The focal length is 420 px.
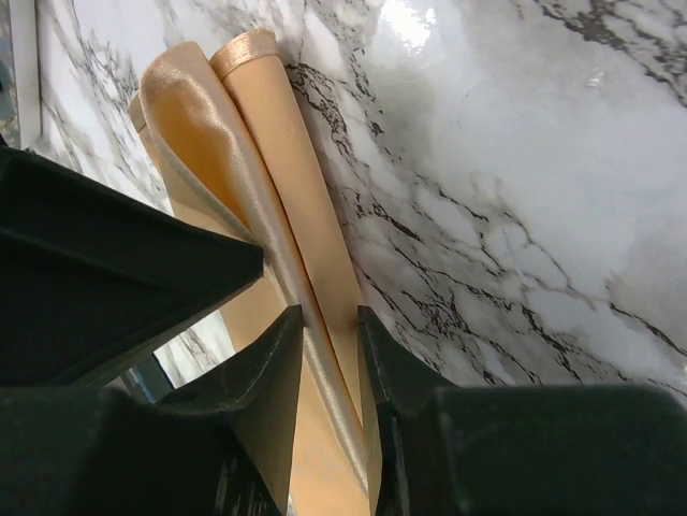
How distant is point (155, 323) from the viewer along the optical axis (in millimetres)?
120

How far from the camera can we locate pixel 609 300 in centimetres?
10.2

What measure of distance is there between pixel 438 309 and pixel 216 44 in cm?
13.4

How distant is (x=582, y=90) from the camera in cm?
9.1

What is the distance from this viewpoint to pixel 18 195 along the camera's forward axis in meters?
0.114

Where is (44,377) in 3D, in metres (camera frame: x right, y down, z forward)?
(-0.073, 0.028, 0.100)

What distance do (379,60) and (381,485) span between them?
0.109 m

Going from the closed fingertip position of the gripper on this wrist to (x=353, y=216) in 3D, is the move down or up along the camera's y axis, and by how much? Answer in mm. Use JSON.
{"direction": "up", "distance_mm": 35}

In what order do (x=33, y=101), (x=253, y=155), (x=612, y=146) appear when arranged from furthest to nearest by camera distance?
(x=33, y=101) → (x=253, y=155) → (x=612, y=146)

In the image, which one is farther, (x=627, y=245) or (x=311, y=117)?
(x=311, y=117)

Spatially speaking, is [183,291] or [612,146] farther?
[183,291]

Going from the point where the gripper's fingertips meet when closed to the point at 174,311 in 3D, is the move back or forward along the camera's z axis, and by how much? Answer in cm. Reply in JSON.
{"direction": "back", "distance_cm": 2.4}

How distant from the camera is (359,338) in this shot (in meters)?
0.131

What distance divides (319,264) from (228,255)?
3.1cm

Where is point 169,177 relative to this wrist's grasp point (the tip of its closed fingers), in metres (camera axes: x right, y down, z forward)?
(-0.065, -0.053, 0.020)

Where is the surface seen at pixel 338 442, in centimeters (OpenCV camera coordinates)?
(-0.4, 8.3, 19.2)

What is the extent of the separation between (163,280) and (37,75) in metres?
0.302

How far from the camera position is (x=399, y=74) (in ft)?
0.390

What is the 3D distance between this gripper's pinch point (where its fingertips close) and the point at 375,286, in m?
0.020

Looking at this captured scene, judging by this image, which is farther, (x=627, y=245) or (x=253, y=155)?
(x=253, y=155)

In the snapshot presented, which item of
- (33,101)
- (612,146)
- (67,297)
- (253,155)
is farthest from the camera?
(33,101)

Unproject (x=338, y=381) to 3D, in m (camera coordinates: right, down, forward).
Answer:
(-0.003, 0.048, 0.167)

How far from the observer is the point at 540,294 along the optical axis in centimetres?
11.3

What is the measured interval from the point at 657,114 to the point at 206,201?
0.138m

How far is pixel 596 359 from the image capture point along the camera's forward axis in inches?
4.30

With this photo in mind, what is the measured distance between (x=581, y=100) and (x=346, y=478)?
0.189m

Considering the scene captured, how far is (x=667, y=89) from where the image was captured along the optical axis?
8.2 centimetres
